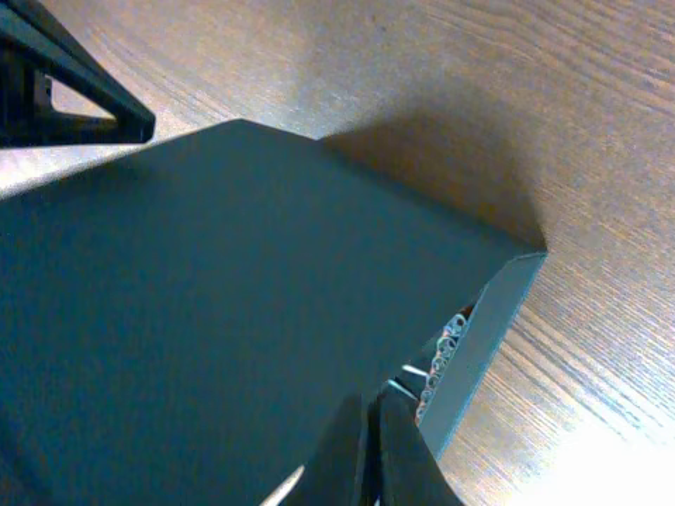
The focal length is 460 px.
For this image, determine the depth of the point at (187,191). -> The point at (187,191) sits about 237 mm away.
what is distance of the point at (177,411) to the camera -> About 138 mm from the camera.
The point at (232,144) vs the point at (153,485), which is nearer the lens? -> I'd say the point at (153,485).
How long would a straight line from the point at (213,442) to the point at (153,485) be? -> Somewhere around 17 mm.
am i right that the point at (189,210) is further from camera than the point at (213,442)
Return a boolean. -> True
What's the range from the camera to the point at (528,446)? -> Maybe 285 mm.
